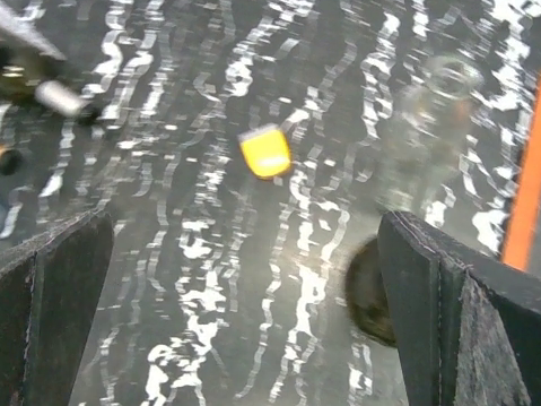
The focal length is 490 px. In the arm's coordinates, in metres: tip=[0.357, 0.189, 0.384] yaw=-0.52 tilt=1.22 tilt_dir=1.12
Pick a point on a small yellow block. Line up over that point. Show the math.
Small yellow block: pixel (265, 150)
Going straight down, the gripper lands at: (322, 299)
Offset right in the image ≈ -0.053 m
Offset up in the image ≈ 0.153 m
Image right, in the arm's axes = (cos(yaw), sin(yaw)) = (cos(-0.52), sin(-0.52)) = (0.868, -0.497)
Image up, in the arm's axes = (-sin(yaw), cos(yaw)) = (0.497, 0.868)
Move = offset right × image right + offset up × image up = -0.053 × (0.868, -0.497) + 0.153 × (0.497, 0.868) = (0.030, 0.159) m
Goal = tip + move = (0.357, 0.189) + (0.030, 0.159) = (0.387, 0.348) m
Length of the move = √(0.030² + 0.159²) = 0.162 m
Lined up already (within 0.02 m)? 0.162 ≥ 0.02, so no
